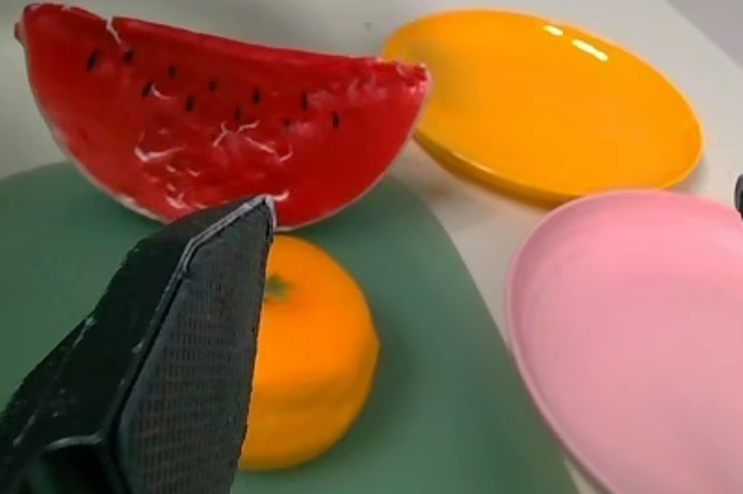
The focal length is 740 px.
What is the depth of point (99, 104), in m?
0.280
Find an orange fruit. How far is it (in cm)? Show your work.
Position in the image: (318, 338)
Opposite edges: (301, 462), (329, 257)
Apparent size = √((329 − 301)² + (462 − 257)²) = 207 px
Real size ≈ 6.1 cm
Depth = focal length × real size / apparent size = 740 × 6.1 / 207 = 21.8 cm
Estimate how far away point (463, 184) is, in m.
0.377
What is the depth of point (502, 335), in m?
0.298
